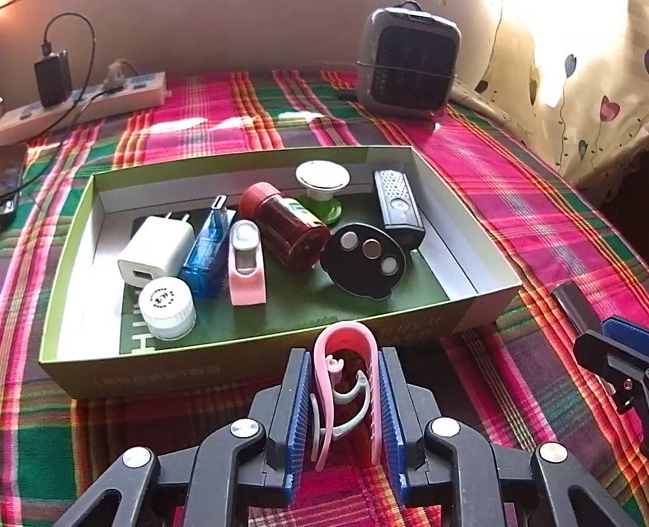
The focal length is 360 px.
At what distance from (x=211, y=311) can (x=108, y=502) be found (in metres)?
0.13

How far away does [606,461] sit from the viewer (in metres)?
0.13

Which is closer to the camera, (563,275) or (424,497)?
(424,497)

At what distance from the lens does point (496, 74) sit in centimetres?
53.5

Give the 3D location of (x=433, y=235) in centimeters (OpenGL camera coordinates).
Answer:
(7.7, 2.0, -24.5)

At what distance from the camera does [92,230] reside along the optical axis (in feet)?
0.65

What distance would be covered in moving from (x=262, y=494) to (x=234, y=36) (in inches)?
22.76

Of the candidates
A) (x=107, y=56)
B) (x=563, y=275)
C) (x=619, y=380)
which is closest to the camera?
(x=619, y=380)

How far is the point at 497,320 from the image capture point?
0.658 feet

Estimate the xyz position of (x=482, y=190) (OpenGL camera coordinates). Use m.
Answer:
(0.147, 0.069, -0.307)

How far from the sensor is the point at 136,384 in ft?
0.45

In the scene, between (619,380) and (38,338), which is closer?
(619,380)

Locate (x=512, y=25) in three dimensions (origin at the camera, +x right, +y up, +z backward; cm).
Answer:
(32.8, 42.5, -46.8)

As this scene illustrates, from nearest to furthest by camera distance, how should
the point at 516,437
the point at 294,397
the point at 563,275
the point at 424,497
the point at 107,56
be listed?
the point at 424,497 < the point at 294,397 < the point at 516,437 < the point at 563,275 < the point at 107,56

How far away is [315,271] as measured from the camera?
0.21 m

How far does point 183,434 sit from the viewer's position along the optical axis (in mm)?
137

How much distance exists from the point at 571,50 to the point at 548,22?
0.07m

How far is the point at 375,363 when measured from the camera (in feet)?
0.36

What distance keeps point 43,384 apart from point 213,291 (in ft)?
0.37

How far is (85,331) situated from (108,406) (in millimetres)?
47

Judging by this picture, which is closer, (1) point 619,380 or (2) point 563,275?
(1) point 619,380

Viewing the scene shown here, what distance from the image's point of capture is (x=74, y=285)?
161mm

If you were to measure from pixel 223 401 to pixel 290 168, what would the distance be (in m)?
0.17
